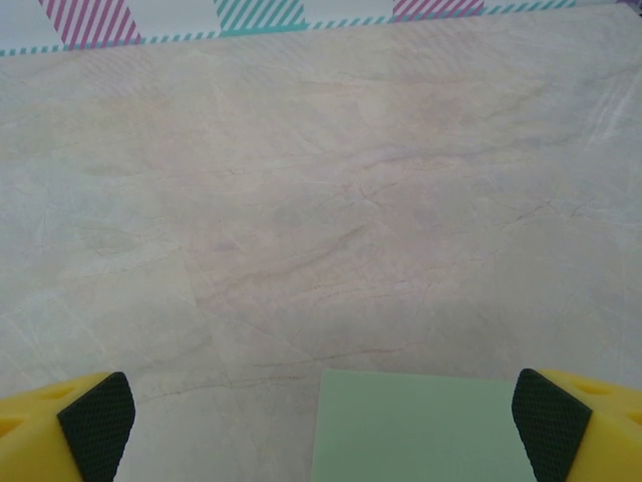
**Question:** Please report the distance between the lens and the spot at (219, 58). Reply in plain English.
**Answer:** Measured from the camera, the spot at (219, 58) is 13.7 in away.

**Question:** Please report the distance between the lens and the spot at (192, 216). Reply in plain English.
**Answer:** Measured from the camera, the spot at (192, 216) is 9.1 in away.

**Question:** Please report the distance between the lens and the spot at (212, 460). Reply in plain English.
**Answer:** Measured from the camera, the spot at (212, 460) is 5.9 in away.

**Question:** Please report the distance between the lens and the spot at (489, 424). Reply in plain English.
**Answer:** Measured from the camera, the spot at (489, 424) is 5.9 in away.

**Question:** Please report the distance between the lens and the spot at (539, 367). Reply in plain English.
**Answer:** Measured from the camera, the spot at (539, 367) is 6.3 in away.

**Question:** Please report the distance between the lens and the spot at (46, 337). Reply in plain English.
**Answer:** Measured from the camera, the spot at (46, 337) is 7.5 in away.

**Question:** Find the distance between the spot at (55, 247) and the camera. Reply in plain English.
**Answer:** From the viewpoint of this photo, the spot at (55, 247) is 8.9 in away.

